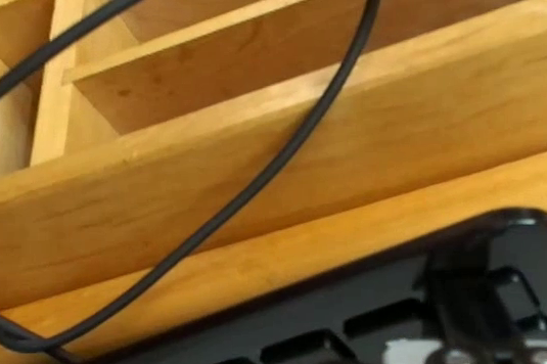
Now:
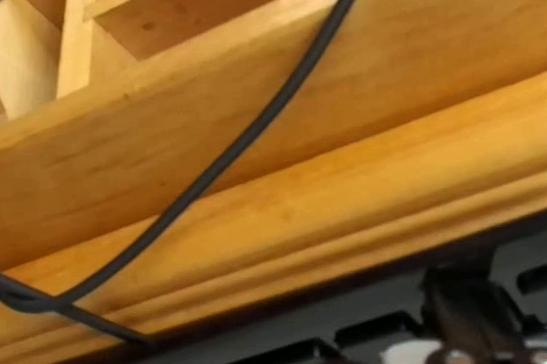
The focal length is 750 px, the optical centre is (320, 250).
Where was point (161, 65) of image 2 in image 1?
[158, 137]
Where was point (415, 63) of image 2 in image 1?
[386, 151]
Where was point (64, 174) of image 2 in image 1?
[54, 228]
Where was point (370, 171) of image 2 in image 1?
[345, 242]
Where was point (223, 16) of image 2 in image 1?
[195, 90]
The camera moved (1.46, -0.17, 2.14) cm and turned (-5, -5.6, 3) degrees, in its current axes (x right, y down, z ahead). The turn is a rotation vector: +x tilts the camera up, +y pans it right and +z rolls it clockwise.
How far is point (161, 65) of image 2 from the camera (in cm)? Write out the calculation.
In image 1: (158, 137)
Lens distortion: small
With the camera's turn undone = (158, 137) rotated by (5, 5.6, -3) degrees = (224, 78)
Parallax in x = 224 - 161 = 63 px
Pixels from centre = 224 - 320 = -96 px
Depth = (focal length · move right - pixels from centre · move ahead) / parallax = (750 · 1.46 - (-96) · 2.14) / 63 = (1095 - (-205.44)) / 63 = 1300.44 / 63 = 20.6 cm
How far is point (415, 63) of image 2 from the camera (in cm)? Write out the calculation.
In image 1: (386, 151)
Lens distortion: small
With the camera's turn undone = (386, 151) rotated by (5, 5.6, -3) degrees = (455, 76)
Parallax in x = 455 - 415 = 40 px
Pixels from centre = 455 - 320 = 135 px
Depth = (focal length · move right - pixels from centre · move ahead) / parallax = (750 · 1.46 - 135 · 2.14) / 40 = (1095 - 288.9) / 40 = 806.1 / 40 = 20.2 cm
